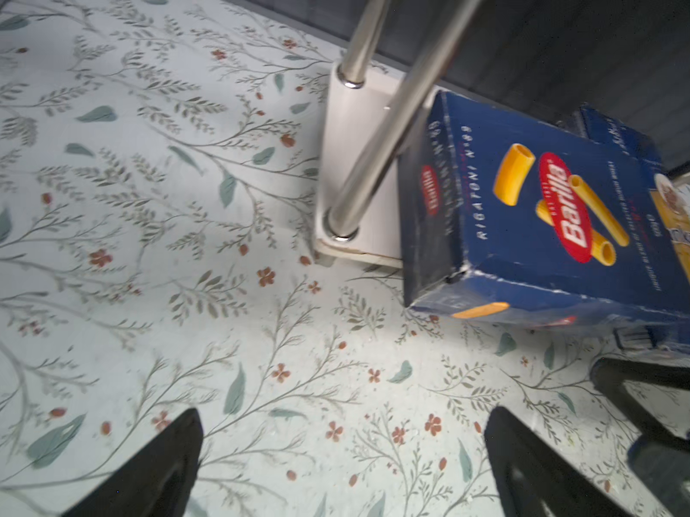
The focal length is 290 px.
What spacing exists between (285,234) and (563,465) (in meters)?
0.251

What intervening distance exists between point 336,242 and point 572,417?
31.6 centimetres

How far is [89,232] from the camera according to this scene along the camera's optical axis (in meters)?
0.233

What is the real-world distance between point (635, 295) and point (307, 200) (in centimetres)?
27.0

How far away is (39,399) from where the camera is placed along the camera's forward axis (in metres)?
0.191

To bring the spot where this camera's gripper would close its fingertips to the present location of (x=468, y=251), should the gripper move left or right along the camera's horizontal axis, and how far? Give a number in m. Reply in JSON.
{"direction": "right", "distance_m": 0.070}

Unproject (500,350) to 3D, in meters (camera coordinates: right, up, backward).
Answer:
(0.167, -0.093, -0.313)

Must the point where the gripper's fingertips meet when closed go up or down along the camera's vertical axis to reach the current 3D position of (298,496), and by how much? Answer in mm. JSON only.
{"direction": "down", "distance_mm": 115}

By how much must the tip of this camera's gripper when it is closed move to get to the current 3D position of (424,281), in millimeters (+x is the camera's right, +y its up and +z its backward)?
(54, 37, -99)

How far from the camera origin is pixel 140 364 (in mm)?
214

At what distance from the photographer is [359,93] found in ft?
0.942

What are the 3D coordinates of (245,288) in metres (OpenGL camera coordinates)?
(-0.088, -0.024, -0.255)

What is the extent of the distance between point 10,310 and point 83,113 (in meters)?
0.170

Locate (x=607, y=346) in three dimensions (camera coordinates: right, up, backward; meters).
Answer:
(0.328, -0.102, -0.363)

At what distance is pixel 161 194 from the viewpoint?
0.261m

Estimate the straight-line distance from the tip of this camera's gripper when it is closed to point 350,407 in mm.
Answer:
168

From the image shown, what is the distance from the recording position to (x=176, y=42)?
32.2 centimetres

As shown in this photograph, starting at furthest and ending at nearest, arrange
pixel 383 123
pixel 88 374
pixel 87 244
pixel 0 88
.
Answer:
1. pixel 0 88
2. pixel 87 244
3. pixel 88 374
4. pixel 383 123

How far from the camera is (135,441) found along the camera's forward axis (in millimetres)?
199

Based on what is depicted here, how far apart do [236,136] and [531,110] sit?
51.3cm

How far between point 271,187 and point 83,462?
0.240 meters

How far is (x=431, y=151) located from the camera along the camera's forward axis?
212mm

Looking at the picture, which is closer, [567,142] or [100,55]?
[567,142]

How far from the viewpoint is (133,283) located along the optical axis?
23.0 centimetres

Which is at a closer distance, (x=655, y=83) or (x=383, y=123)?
(x=383, y=123)

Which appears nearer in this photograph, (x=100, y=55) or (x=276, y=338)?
(x=276, y=338)

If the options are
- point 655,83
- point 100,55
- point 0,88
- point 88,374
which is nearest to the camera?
point 88,374
